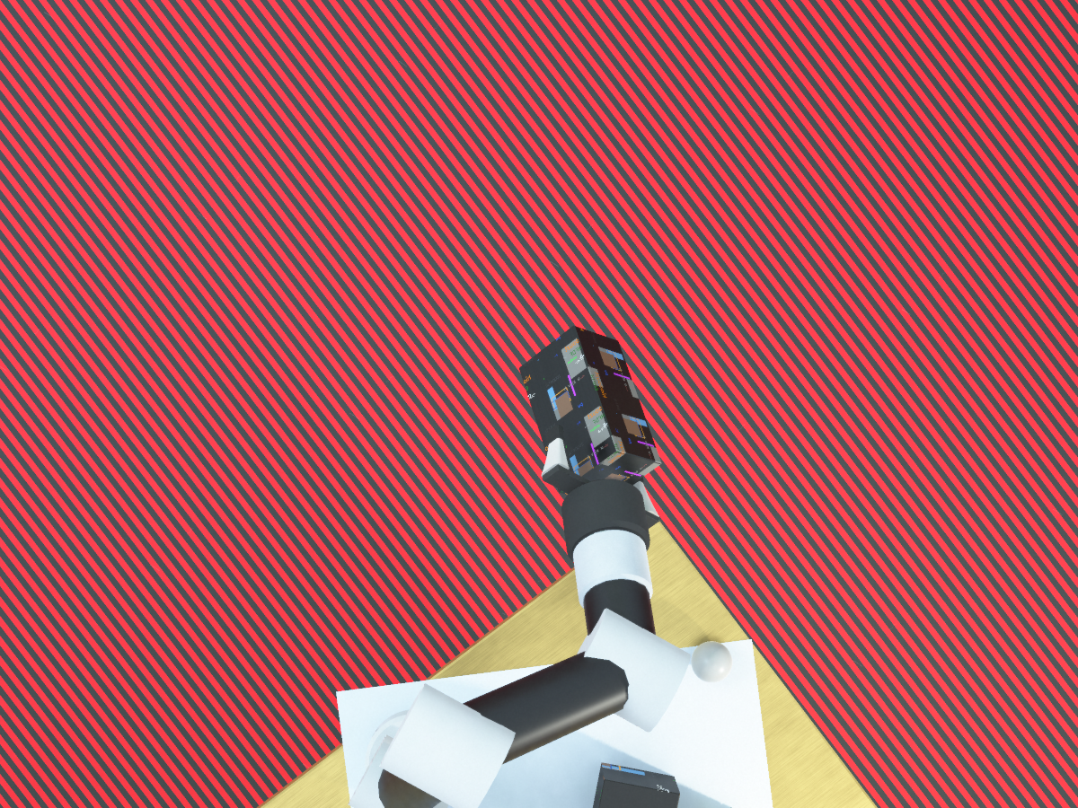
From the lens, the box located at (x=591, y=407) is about 170 cm away.
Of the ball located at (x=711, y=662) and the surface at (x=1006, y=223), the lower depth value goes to the ball located at (x=711, y=662).
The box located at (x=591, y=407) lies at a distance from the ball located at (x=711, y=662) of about 31 cm.
